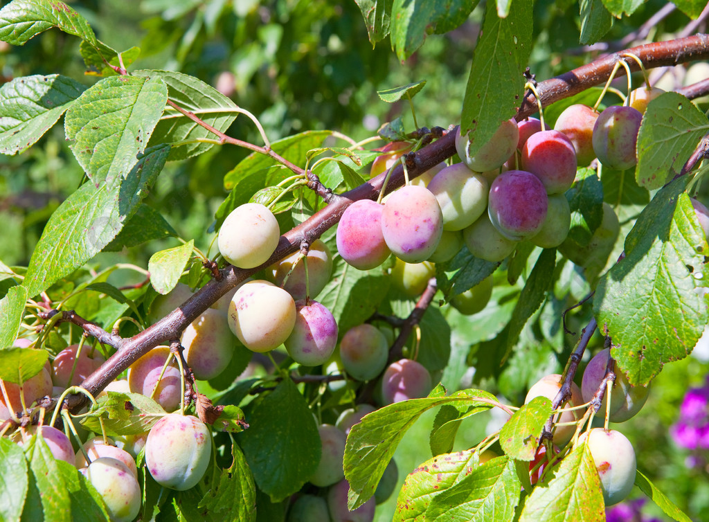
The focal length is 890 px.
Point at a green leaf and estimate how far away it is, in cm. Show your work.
Location: (88, 222)
Opposite edges: (23, 286), (168, 148)
Span in pixels = √((168 - 23)² + (286 - 148)²) = 200 px
Actual span ≈ 9.8 cm
Depth = focal length · actual span / span in pixels = 890 · 9.8 / 200 = 43.6 cm
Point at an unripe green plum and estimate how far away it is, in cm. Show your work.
Location: (612, 462)
Opposite edges: (601, 428), (623, 498)
Span in pixels = √((623 - 601)² + (498 - 428)²) = 73 px
Actual span ≈ 3.3 cm
Depth = focal length · actual span / span in pixels = 890 · 3.3 / 73 = 40.2 cm
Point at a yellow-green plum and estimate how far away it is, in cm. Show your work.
Location: (412, 223)
Opposite edges: (411, 185), (413, 262)
Span in pixels = √((413 - 411)² + (262 - 185)²) = 77 px
Actual span ≈ 3.6 cm
Depth = focal length · actual span / span in pixels = 890 · 3.6 / 77 = 41.6 cm
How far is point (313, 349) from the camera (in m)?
0.432
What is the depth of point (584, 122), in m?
0.470
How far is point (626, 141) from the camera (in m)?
0.437
